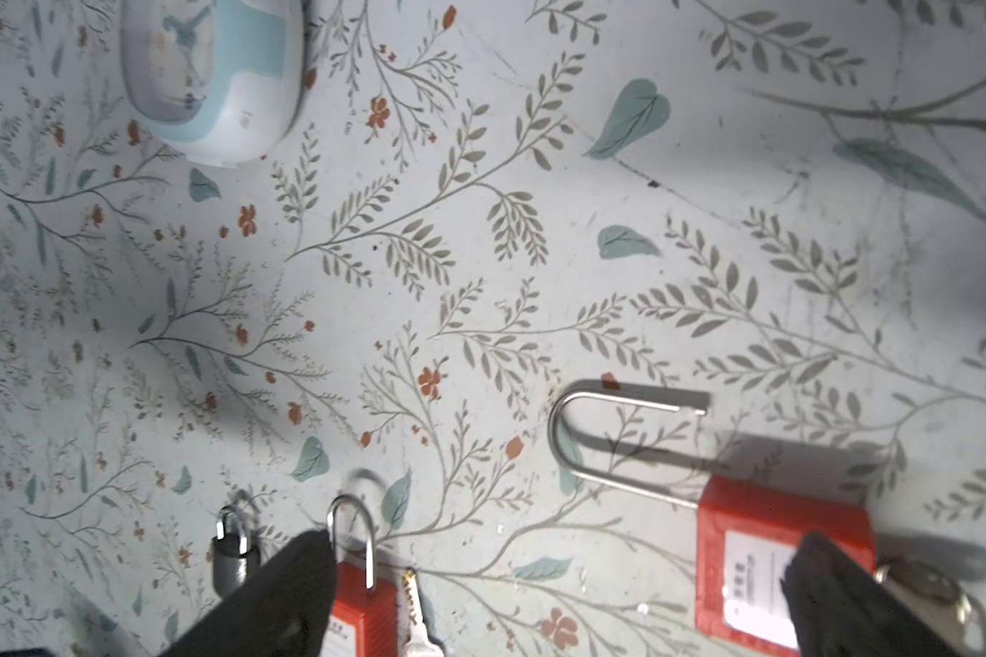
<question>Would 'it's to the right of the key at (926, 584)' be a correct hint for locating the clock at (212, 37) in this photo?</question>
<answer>no</answer>
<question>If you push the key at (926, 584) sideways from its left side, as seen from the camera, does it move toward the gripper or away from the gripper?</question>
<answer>away from the gripper</answer>
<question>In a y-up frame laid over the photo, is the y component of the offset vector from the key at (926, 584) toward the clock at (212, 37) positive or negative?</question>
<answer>positive</answer>
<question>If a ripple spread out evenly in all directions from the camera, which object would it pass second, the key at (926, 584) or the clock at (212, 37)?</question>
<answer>the clock</answer>
